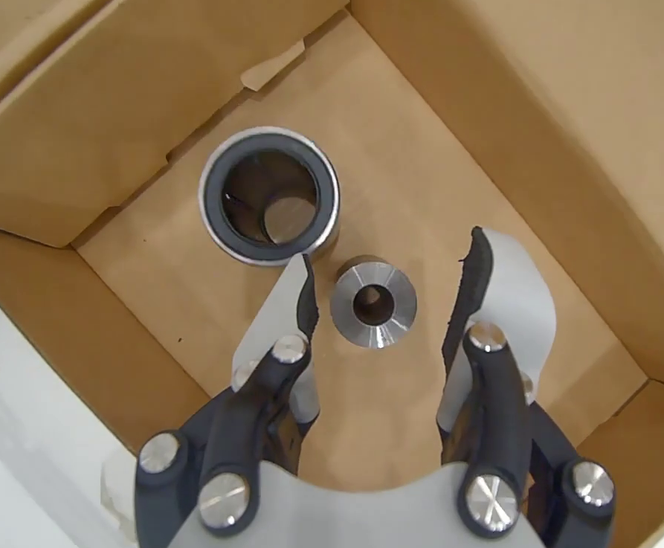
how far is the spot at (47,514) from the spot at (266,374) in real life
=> 24.3 cm
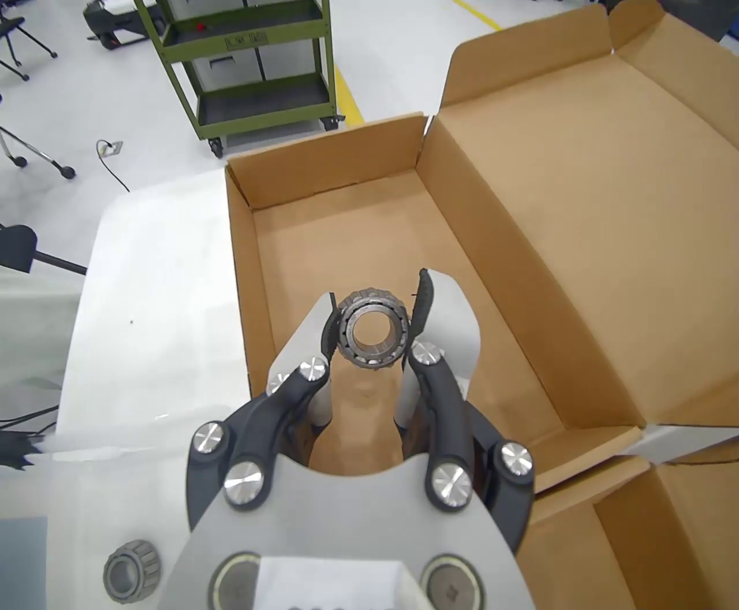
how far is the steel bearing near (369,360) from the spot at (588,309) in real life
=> 14.8 cm
